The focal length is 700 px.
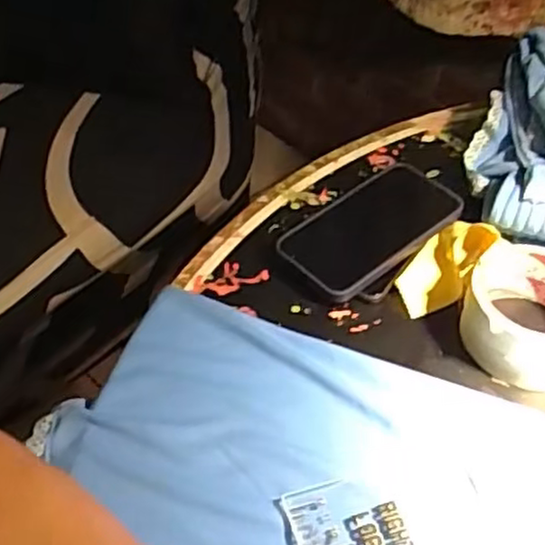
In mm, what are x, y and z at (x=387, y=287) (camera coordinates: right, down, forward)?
(87, 12, 530)

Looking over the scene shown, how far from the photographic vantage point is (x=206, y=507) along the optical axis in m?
0.406

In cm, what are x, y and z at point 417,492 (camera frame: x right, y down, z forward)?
(8.6, 13.1, 41.1)

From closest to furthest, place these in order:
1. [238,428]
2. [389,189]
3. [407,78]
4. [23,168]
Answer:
1. [238,428]
2. [389,189]
3. [23,168]
4. [407,78]

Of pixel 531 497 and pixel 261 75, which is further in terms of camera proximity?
pixel 261 75

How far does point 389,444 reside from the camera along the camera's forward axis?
433 mm

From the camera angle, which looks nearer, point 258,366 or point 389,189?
point 258,366

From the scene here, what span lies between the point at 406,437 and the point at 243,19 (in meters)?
1.002

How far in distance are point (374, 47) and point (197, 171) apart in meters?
0.446

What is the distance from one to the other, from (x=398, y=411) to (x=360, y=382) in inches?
1.27

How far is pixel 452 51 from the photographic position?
131.4 centimetres

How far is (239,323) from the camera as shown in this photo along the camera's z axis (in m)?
0.500

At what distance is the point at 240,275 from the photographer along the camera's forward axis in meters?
0.541

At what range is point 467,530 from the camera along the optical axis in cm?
39.6

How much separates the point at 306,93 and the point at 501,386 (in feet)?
3.652

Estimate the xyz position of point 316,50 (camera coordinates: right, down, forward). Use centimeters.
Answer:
(8.6, -42.7, 138.4)

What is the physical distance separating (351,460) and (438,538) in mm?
67

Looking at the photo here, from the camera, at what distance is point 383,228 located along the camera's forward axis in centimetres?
54.6

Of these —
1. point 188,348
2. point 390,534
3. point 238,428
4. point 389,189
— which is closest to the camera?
point 390,534

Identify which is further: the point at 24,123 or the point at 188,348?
the point at 24,123

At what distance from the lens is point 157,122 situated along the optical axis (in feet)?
3.994

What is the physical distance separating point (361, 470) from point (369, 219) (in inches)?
8.27

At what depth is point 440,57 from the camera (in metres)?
1.332
